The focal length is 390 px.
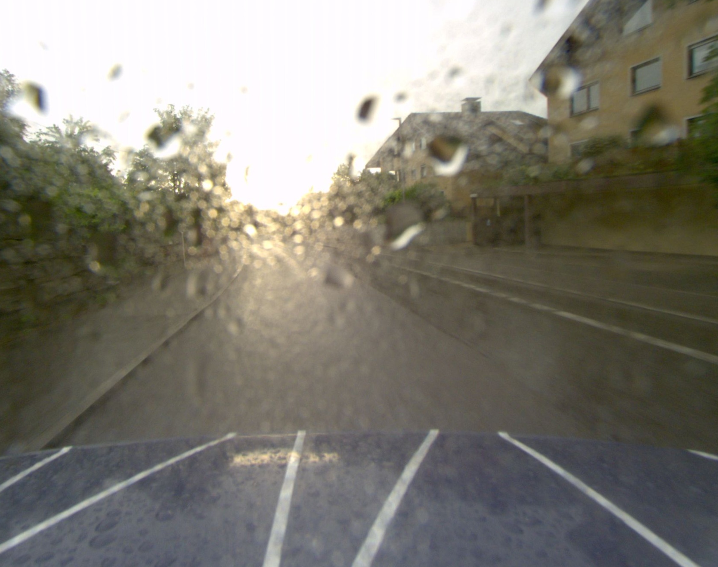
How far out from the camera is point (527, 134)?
31495mm

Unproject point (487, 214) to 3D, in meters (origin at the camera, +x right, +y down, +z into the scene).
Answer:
(6.90, -3.92, 22.76)

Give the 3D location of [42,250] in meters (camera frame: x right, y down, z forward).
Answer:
(-5.74, -0.56, 6.31)

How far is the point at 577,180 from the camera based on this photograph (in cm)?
1567

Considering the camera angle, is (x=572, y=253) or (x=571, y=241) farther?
(x=571, y=241)

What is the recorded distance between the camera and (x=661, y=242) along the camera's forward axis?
15822 mm

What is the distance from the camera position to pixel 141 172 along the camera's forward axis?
23.6 meters

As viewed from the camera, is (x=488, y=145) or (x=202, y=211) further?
(x=488, y=145)

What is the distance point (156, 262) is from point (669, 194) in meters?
18.8

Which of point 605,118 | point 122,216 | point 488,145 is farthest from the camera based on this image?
point 488,145

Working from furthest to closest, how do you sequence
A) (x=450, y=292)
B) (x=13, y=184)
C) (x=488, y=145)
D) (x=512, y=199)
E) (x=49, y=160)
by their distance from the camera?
(x=488, y=145)
(x=512, y=199)
(x=450, y=292)
(x=49, y=160)
(x=13, y=184)

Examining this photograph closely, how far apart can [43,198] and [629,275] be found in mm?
13695

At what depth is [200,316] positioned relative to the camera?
7.44m

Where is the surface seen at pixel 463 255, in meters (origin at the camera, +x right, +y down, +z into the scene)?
(4.66, -1.40, 19.08)

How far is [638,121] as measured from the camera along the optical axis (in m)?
18.0

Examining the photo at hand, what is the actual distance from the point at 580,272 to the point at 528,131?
2427 centimetres

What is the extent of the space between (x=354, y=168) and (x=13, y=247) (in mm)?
60172

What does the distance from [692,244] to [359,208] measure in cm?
2404

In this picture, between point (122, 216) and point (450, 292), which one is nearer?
point (450, 292)

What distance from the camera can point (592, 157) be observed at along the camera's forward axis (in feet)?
51.5

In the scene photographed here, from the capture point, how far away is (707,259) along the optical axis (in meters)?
14.1

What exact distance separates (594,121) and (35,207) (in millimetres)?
22823

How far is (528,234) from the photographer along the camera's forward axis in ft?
59.7
